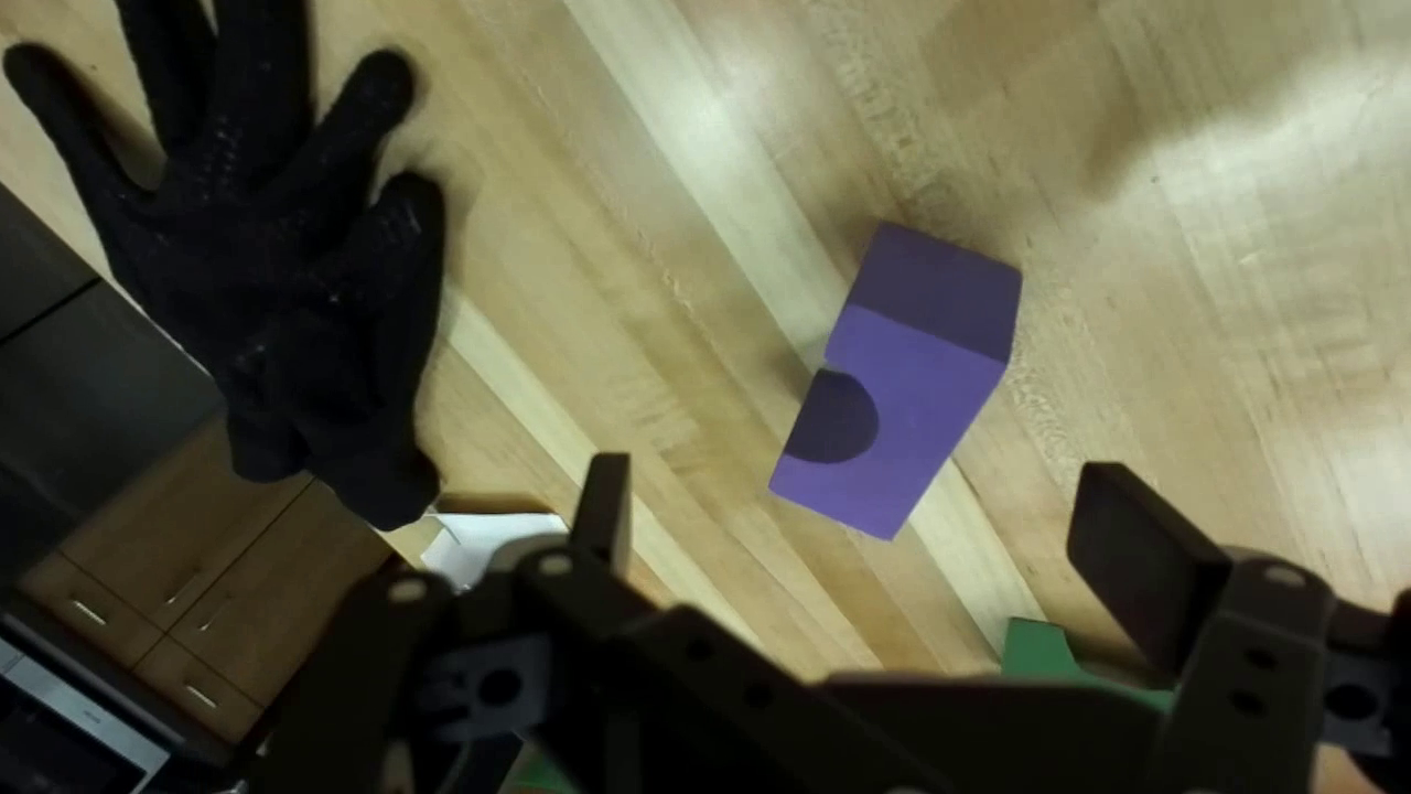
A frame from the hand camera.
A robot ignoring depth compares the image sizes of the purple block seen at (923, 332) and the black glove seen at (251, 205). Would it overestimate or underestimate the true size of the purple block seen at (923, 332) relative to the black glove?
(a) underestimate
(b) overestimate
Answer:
b
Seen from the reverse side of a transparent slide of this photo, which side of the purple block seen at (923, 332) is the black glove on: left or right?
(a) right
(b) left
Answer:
a
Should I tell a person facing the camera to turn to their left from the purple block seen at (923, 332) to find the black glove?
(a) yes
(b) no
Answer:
b
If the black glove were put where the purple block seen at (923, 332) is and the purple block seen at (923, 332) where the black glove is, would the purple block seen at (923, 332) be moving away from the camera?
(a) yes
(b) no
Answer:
a
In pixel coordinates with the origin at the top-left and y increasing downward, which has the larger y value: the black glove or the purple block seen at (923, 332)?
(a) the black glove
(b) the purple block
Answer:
b
